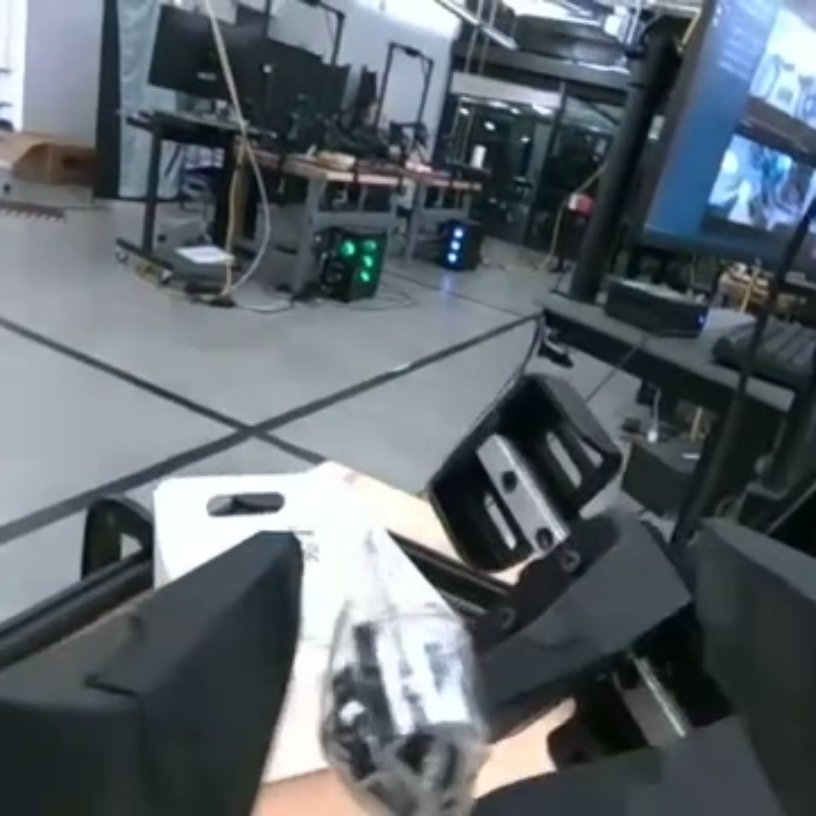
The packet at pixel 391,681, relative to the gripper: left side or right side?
left
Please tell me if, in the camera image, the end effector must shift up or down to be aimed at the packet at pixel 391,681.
down
